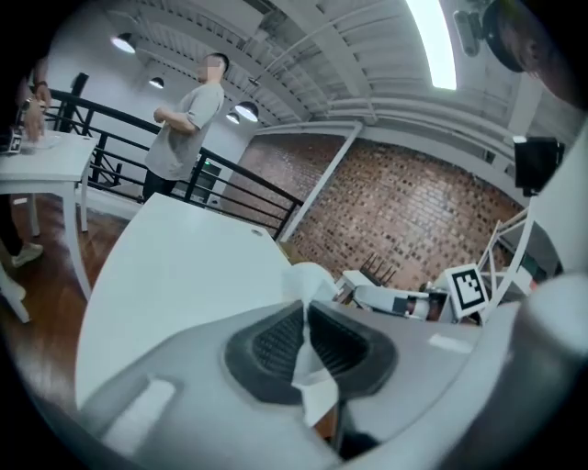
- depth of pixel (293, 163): 9 feet.
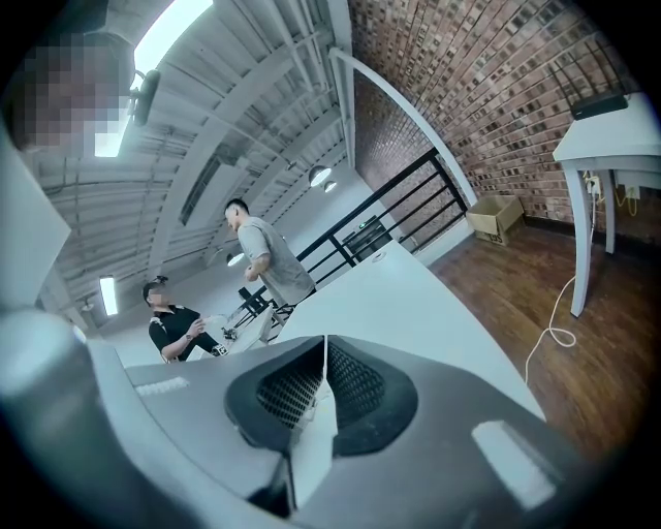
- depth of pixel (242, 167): 6 feet.
